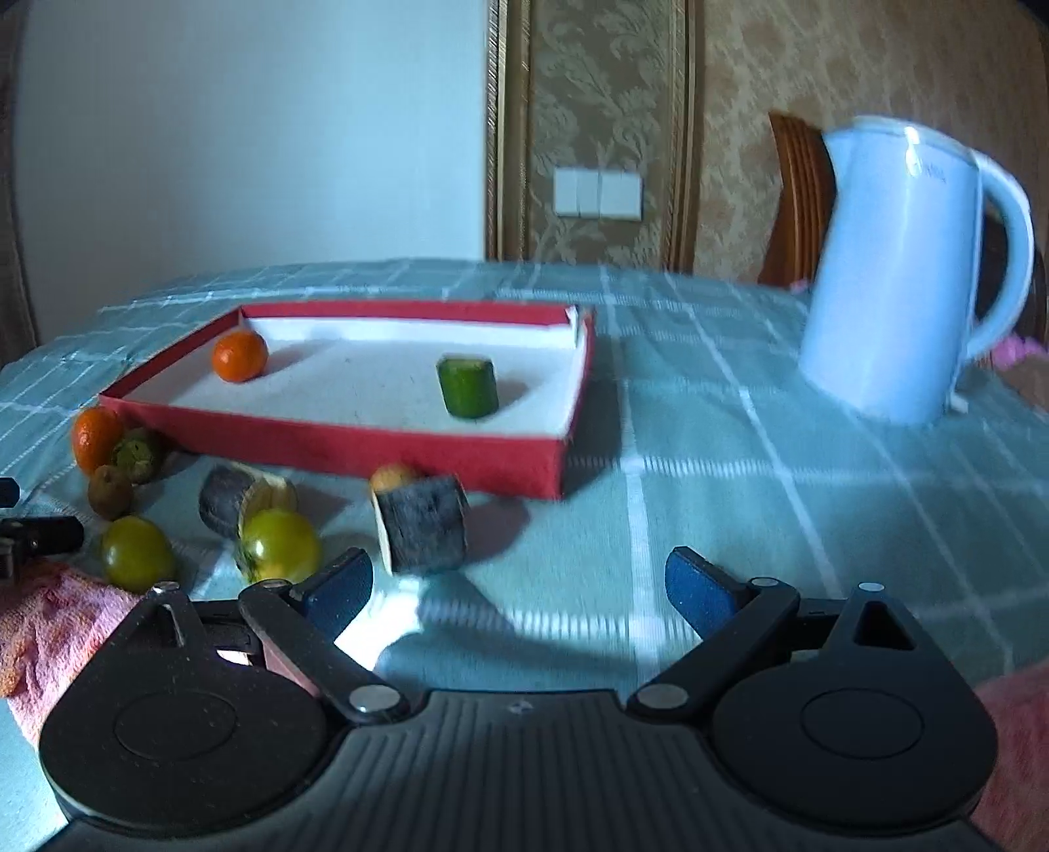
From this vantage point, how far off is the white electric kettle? 11.0 inches
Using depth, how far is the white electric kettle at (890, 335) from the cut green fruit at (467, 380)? 12.0 inches
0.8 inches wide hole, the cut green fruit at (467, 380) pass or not no
